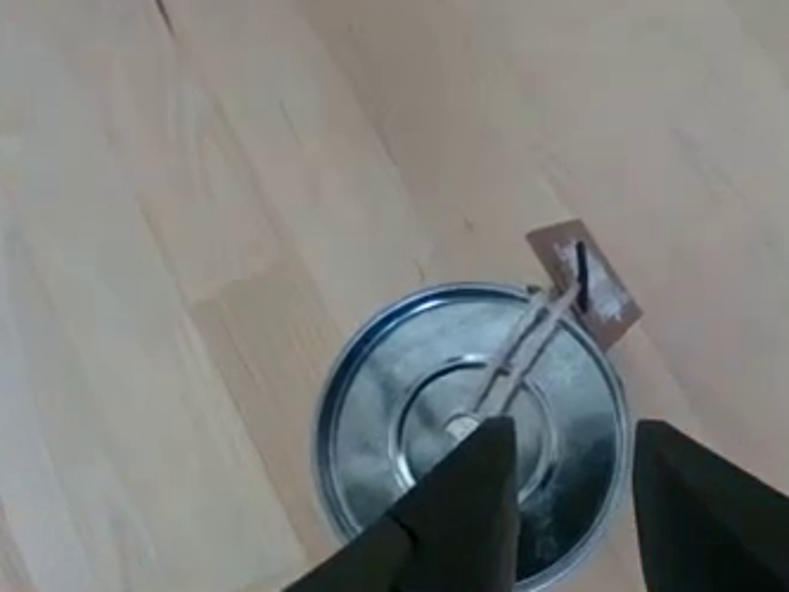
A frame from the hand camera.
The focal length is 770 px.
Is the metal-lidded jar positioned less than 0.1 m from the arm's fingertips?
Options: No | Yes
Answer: Yes
